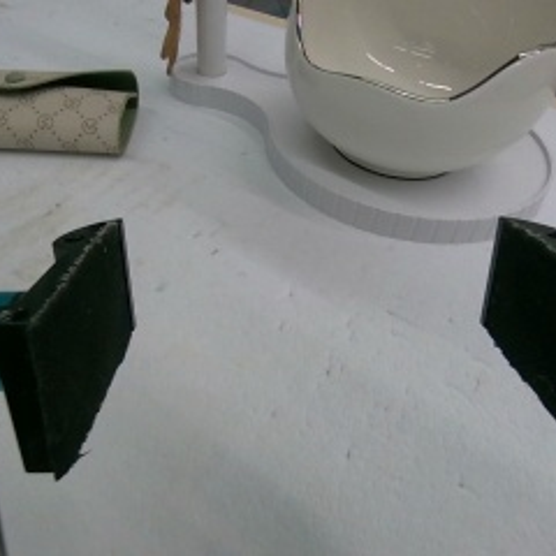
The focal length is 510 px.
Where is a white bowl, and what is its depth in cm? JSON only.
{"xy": [427, 75], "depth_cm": 29.9}
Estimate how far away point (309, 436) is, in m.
0.17
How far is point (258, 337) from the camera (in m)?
0.20
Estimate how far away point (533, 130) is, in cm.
31.5
